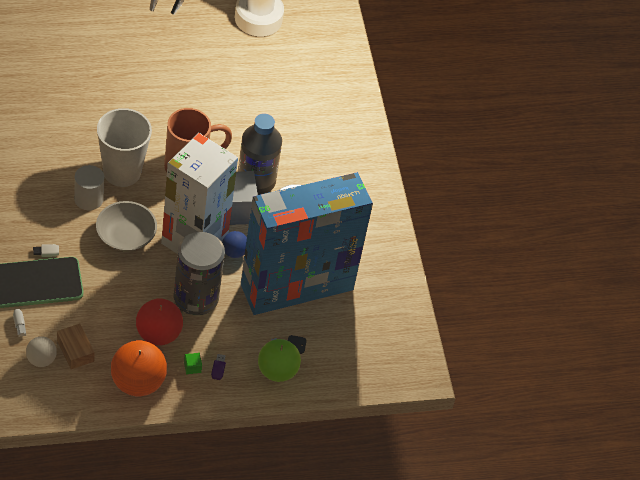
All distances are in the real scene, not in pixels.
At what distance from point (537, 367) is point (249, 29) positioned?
1100 millimetres

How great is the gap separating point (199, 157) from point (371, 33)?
5.538 ft

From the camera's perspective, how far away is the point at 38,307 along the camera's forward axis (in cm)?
275.1

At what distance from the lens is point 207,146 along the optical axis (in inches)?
106.82

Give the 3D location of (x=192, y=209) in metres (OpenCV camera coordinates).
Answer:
(-0.181, -0.043, 2.729)

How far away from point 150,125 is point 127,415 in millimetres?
450

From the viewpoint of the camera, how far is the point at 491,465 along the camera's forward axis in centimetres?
369.4

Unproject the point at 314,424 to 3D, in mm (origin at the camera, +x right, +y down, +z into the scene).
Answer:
(-11, 356, 3703)

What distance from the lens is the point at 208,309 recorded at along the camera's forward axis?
2766 mm

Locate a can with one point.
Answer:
[198,273]

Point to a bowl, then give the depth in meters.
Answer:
(126, 226), 2.849 meters

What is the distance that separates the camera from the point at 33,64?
9.906 feet

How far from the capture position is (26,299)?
2747 millimetres

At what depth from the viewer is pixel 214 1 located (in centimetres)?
314.3

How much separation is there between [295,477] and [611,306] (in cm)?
78.7

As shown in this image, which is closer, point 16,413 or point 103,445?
point 16,413

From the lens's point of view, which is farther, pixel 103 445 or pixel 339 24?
pixel 103 445

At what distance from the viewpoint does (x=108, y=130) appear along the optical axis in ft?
9.41

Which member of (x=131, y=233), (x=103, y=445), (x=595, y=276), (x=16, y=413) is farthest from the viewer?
(x=595, y=276)
